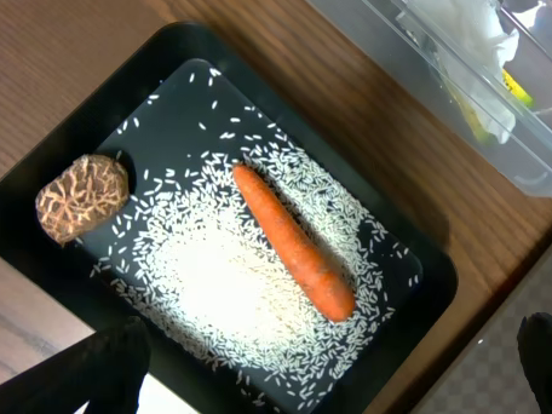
- The carrot is the target. Which way does the black tray at 55,266 have to move in the image to reach it, right or left?
= right
- Is the width of the carrot small enough for fingers that open to 5 cm? True or false?
= true
